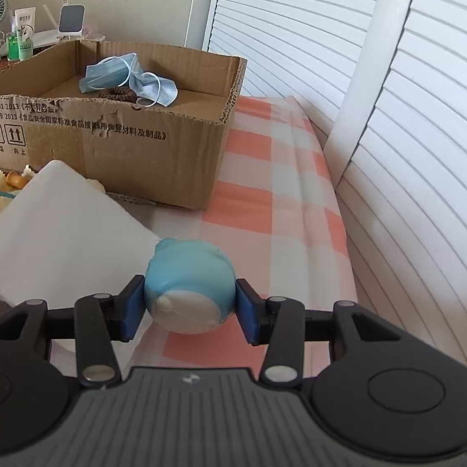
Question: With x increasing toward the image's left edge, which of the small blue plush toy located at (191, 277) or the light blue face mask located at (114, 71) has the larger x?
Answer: the light blue face mask

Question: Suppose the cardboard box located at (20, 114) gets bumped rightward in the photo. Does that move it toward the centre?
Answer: yes

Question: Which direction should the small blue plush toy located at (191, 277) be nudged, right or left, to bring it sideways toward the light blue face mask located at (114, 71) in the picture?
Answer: left

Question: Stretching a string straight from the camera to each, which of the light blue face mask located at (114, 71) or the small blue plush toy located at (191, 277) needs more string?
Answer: the light blue face mask

